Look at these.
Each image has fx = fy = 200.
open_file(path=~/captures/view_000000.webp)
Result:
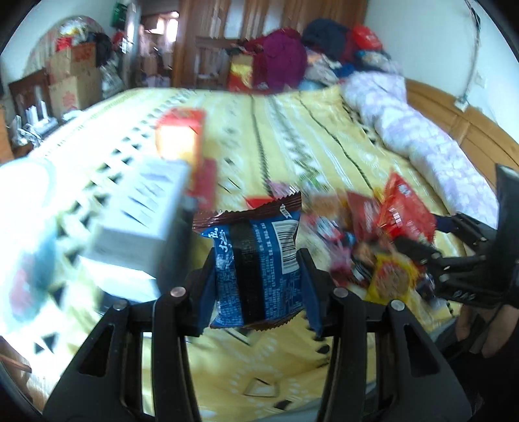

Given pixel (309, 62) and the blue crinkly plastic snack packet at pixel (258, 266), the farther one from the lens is pixel (309, 62).
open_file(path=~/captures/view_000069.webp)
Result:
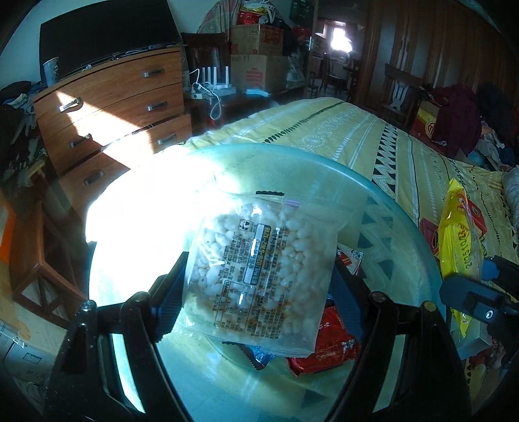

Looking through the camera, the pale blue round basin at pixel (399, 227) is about 21 centimeters away.
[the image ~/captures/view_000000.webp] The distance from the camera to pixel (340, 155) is 62 centimeters.
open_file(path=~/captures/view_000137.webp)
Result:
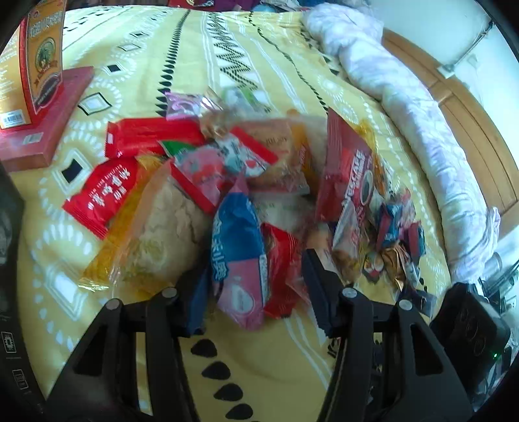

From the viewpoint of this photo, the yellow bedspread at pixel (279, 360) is 11 centimeters away.
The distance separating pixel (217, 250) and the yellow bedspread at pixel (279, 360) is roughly 10 centimeters.
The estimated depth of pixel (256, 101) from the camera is 22 centimeters.
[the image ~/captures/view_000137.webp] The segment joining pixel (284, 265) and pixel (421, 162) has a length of 51 centimeters.
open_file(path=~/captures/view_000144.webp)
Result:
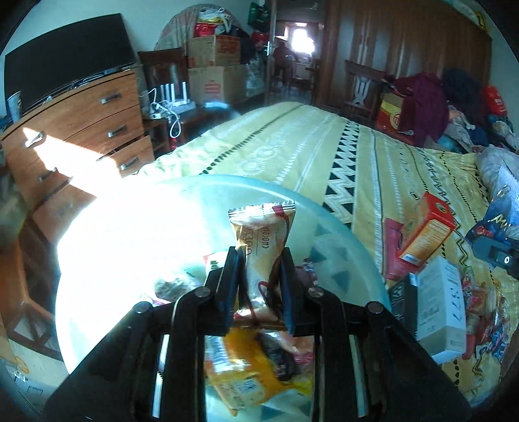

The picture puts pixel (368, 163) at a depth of 65 centimeters.
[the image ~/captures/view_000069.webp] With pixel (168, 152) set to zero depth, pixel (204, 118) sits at 68 centimeters.
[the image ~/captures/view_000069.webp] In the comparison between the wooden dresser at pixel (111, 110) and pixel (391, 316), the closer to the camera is pixel (391, 316).
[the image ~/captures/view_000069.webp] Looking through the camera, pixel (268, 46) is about 116 centimeters away.
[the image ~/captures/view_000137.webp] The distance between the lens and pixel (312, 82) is 44 centimeters.
